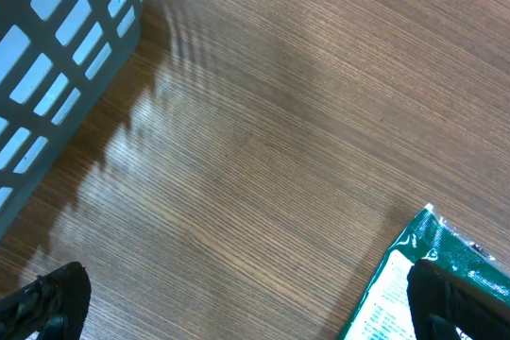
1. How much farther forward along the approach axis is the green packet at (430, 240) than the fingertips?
5.0 inches.
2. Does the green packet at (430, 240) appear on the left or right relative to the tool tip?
Right.
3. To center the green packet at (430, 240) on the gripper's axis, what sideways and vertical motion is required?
5.8 inches to the right, then 3.5 inches down.
